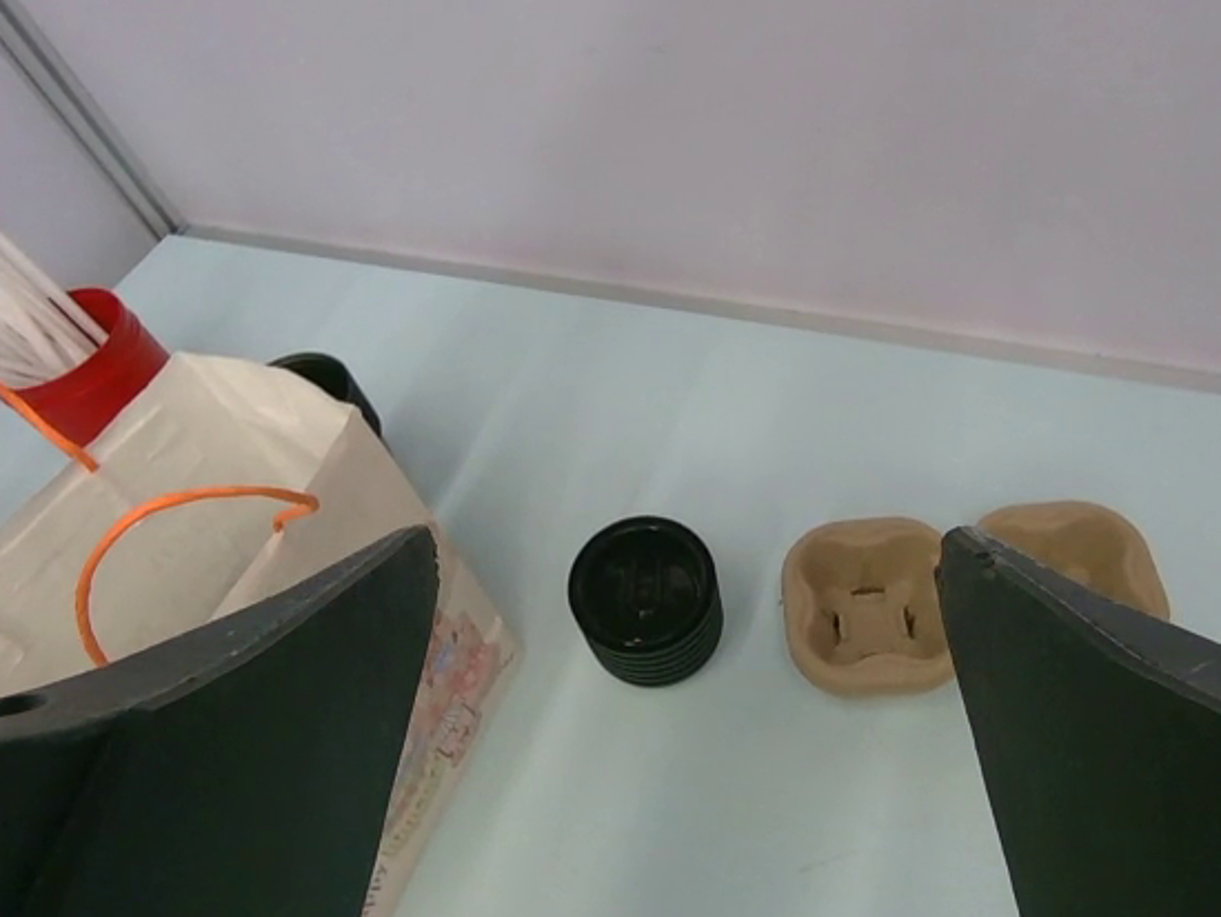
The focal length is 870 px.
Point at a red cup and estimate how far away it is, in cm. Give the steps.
Position in the image: (83, 400)
Edges: (38, 411), (132, 313)
Size in pixels = sqrt((132 - 38)^2 + (411 - 313)^2) = 136 px
Real size: about 9.3 cm
Distance from the camera = focal length * real size / size in pixels = 870 * 9.3 / 136 = 59.5 cm
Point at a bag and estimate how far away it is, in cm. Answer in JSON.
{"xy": [225, 429], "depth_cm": 43.1}
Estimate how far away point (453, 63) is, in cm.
67.1
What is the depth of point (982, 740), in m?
0.128
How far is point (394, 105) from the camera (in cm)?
72.9
